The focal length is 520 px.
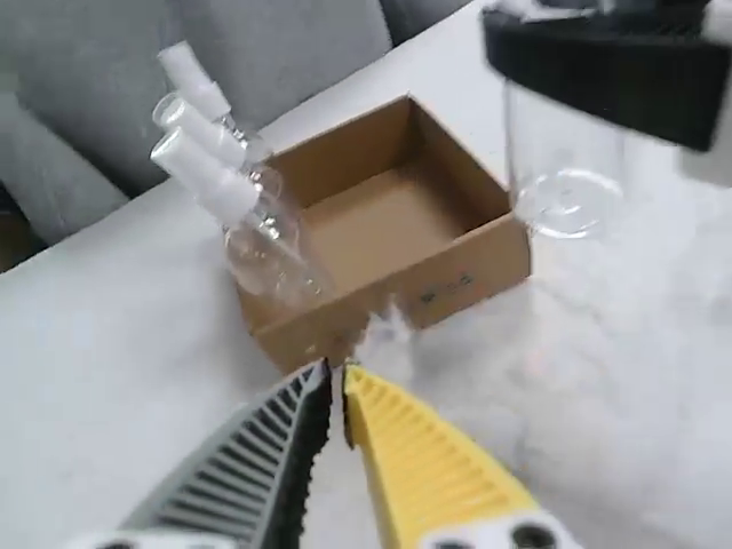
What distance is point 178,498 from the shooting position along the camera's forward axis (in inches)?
3.27

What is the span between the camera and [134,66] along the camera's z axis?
46.7 centimetres

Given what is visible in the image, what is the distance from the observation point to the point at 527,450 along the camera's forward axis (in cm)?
24.3

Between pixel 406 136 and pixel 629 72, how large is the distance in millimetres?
312

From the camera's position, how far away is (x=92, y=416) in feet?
1.199

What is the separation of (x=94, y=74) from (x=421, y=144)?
0.296 meters

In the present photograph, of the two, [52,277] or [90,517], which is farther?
[52,277]

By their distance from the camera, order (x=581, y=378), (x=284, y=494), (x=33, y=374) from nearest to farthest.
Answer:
(x=284, y=494)
(x=581, y=378)
(x=33, y=374)

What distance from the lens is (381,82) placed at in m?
0.527

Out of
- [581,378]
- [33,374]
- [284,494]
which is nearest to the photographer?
[284,494]

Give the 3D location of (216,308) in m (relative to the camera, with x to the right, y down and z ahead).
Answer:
(-0.117, 0.024, 0.401)

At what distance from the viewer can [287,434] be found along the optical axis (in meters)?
0.102

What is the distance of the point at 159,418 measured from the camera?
0.345 m

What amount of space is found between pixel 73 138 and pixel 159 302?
19.4 cm

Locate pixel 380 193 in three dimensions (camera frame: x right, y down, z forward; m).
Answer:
(0.010, -0.066, 0.407)

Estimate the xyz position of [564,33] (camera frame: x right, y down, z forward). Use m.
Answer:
(0.042, -0.053, 0.112)

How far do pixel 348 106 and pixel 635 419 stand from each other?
0.397m

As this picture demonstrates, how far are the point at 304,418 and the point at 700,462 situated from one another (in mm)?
194

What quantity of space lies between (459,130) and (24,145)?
1.265 feet

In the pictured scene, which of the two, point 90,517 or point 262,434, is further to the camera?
point 90,517

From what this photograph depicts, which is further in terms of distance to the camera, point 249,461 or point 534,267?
point 534,267

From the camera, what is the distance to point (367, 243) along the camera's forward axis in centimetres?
37.5

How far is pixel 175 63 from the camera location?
0.919 ft
